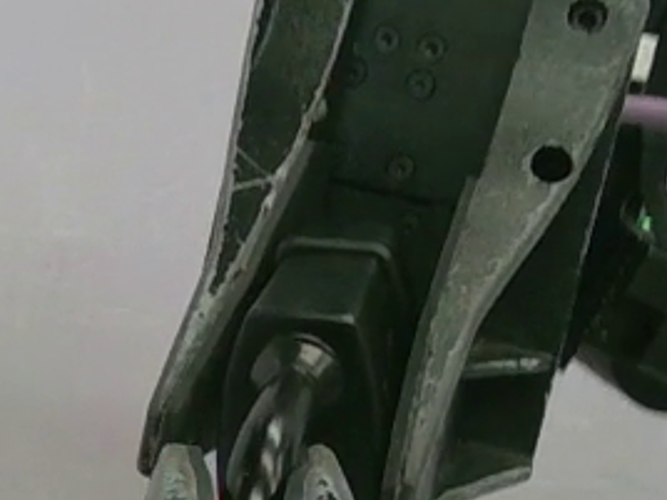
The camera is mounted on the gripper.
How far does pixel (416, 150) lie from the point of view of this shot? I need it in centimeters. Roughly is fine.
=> 22
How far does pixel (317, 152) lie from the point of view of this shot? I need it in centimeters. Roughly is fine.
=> 21
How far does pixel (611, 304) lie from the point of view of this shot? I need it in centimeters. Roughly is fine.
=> 31
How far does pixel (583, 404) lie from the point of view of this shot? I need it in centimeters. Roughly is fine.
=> 77
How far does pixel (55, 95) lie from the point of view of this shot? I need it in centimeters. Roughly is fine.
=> 79
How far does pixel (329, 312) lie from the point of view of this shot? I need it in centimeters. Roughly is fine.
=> 16
